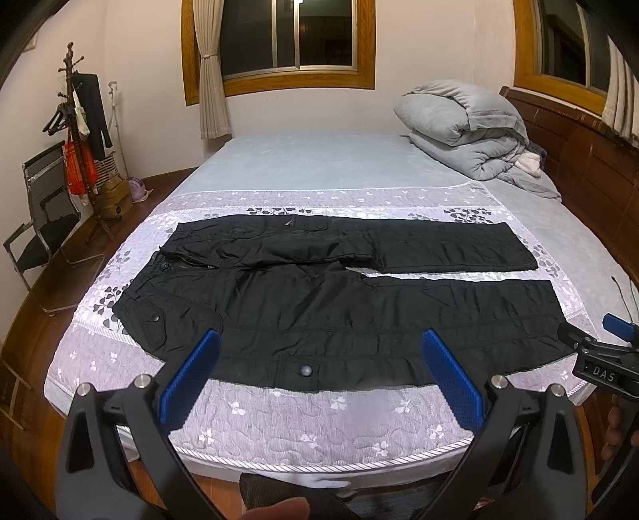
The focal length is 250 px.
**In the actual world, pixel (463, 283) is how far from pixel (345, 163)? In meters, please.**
About 0.830 m.

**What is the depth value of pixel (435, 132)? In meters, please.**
About 1.027 m.

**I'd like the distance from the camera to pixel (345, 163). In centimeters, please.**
About 107.1 cm.

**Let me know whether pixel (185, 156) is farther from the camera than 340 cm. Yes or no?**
No.

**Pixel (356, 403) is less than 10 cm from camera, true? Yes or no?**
No.

